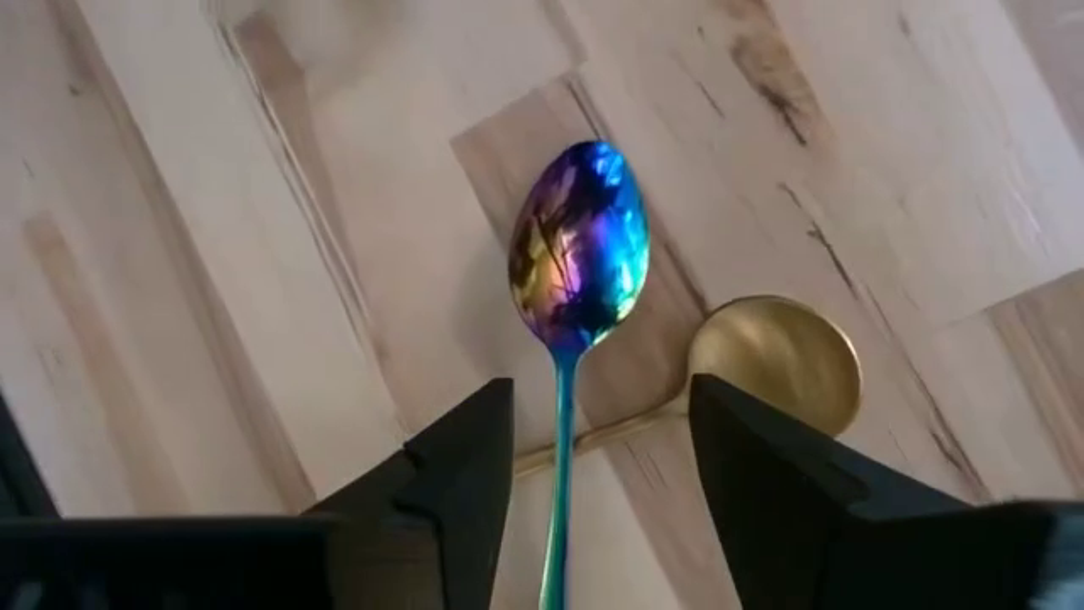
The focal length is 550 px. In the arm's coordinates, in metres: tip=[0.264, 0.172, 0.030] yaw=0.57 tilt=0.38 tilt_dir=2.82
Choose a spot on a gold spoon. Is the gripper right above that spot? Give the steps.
Gold spoon: at (778, 363)
Spot straight below the gripper: (627, 365)
Offset right in the picture: about 0.039 m
Offset up in the picture: about 0.003 m
Picture right, in the arm's axes = (cos(yaw), sin(yaw)) = (cos(0.57), sin(0.57)) = (0.842, 0.540)
Picture up, in the arm's axes = (-sin(yaw), cos(yaw)) = (-0.540, 0.842)
Move = offset right * picture right + offset up * picture up = 0.039 * (0.842, 0.540) + 0.003 * (-0.540, 0.842) = (0.031, 0.024) m
New position = tip + move = (0.264, 0.172) + (0.031, 0.024) = (0.295, 0.196) m
Distance to move = sqrt(0.031^2 + 0.024^2) = 0.039 m
Lined up (within 0.02 m)? 0.039 >= 0.02, so no
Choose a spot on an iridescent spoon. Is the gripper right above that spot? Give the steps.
Iridescent spoon: at (580, 255)
Spot straight below the gripper: (627, 365)
Offset right in the picture: about -0.009 m
Offset up in the picture: about 0.029 m
Picture right, in the arm's axes = (cos(yaw), sin(yaw)) = (cos(0.57), sin(0.57)) = (0.842, 0.540)
Picture up, in the arm's axes = (-sin(yaw), cos(yaw)) = (-0.540, 0.842)
Move = offset right * picture right + offset up * picture up = -0.009 * (0.842, 0.540) + 0.029 * (-0.540, 0.842) = (-0.023, 0.020) m
New position = tip + move = (0.264, 0.172) + (-0.023, 0.020) = (0.241, 0.192) m
Distance to move = sqrt((-0.023)^2 + 0.020^2) = 0.030 m
Lined up (within 0.02 m)? 0.030 >= 0.02, so no
